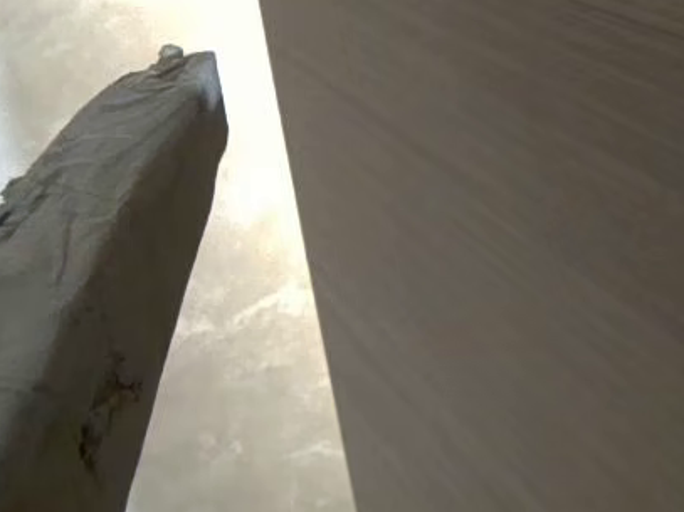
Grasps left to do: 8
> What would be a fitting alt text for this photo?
A creased grey cloth-like shape and a large brownish-grey panel above a pale, mottled surface.
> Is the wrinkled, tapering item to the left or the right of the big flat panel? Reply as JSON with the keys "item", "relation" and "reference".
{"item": "wrinkled tapering item", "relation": "left of", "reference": "big flat panel"}
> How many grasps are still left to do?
There are 8 grasps left to do.
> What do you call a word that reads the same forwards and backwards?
A palindrome
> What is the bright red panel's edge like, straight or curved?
The panel is brownish grey rather than bright red, and its visible edge is straight.
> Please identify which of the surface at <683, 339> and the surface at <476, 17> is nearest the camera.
surface at <683, 339>
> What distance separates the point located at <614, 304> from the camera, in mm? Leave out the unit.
199
